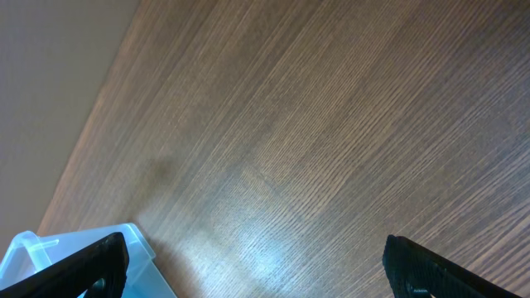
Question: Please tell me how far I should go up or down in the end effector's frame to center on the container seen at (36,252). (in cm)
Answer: 14.7 cm down

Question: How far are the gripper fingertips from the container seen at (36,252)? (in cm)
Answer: ~31.4 cm

